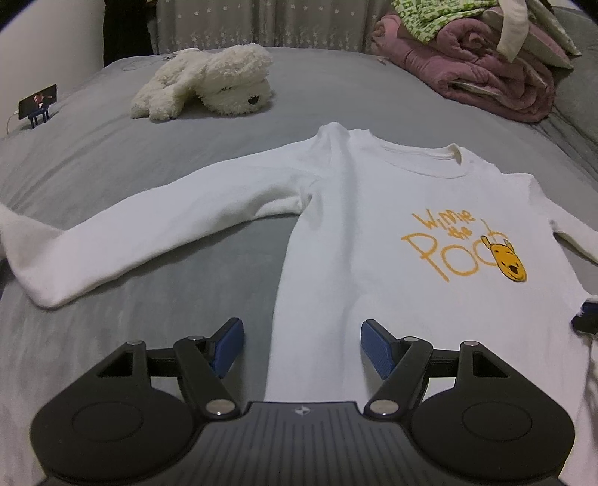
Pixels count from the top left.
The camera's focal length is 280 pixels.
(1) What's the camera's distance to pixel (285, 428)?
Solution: 5.3 cm
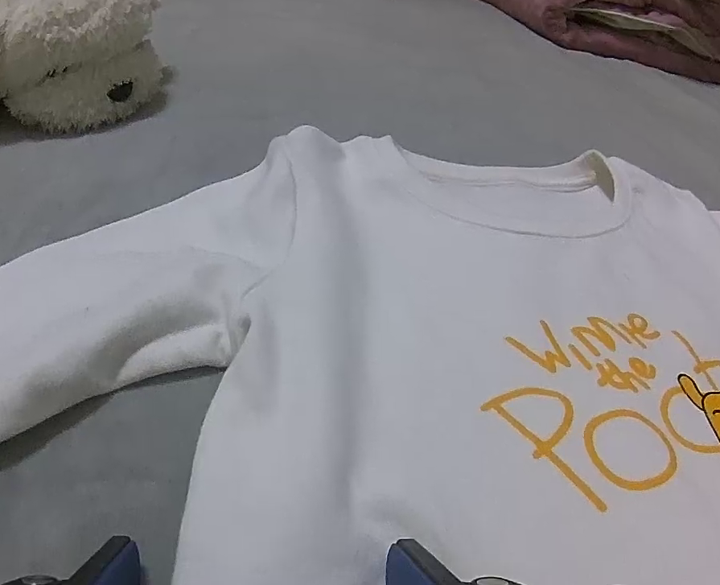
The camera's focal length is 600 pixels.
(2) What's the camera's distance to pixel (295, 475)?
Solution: 16.0 cm
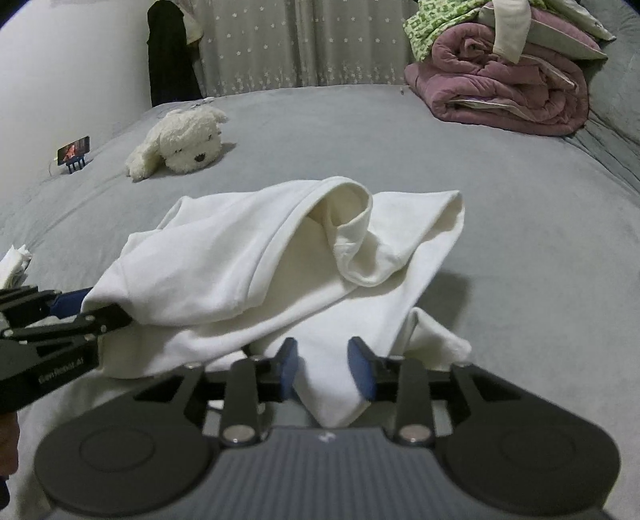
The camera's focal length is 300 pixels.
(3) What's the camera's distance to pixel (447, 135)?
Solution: 56.0 cm
